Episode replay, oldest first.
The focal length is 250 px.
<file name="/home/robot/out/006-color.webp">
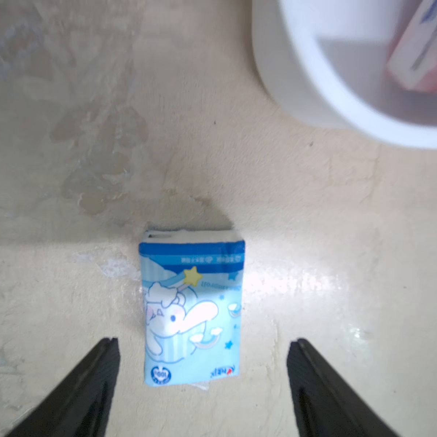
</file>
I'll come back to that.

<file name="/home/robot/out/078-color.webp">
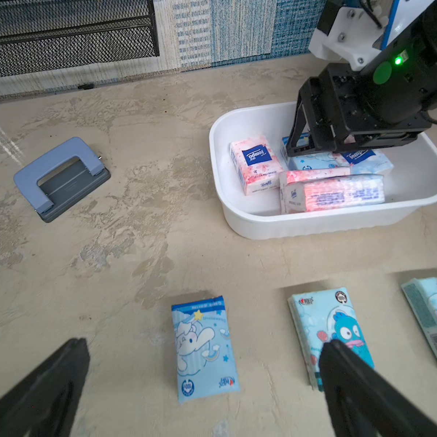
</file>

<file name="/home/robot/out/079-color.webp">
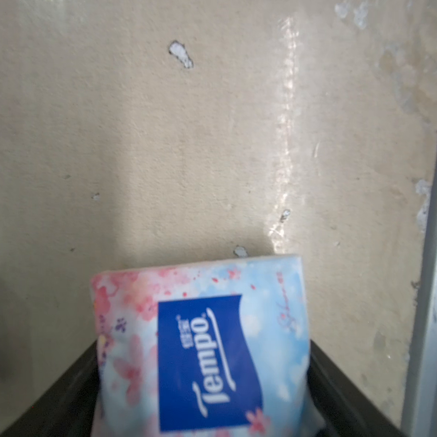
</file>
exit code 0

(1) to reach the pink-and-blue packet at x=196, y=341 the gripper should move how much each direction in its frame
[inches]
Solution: Left: 0.1 in, up: 1.1 in, back: 0.7 in.
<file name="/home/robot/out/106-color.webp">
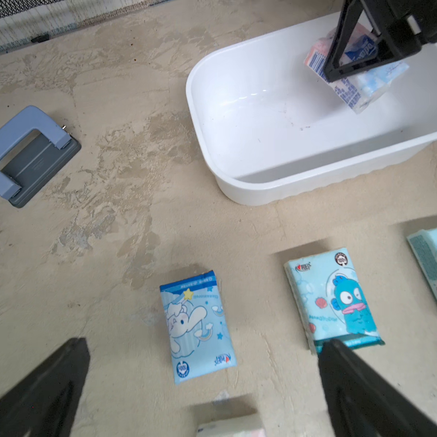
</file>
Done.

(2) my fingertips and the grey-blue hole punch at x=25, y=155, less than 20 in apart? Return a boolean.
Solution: True
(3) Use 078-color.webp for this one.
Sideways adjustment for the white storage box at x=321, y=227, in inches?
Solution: Right: 4.9 in.
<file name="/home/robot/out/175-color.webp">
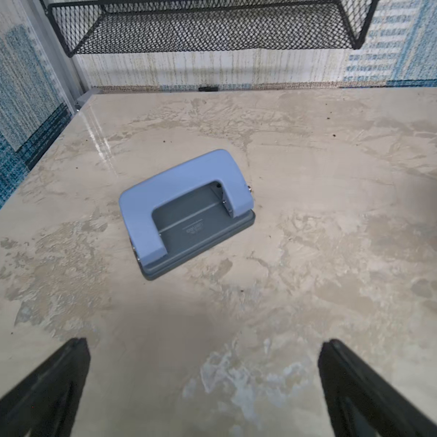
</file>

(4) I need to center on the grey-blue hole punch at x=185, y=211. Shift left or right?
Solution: Left.
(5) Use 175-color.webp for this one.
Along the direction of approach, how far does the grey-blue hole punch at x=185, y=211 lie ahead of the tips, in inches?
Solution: Roughly 4.9 in.
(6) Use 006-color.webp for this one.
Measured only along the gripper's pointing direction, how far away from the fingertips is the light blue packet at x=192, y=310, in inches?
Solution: Roughly 0.8 in.
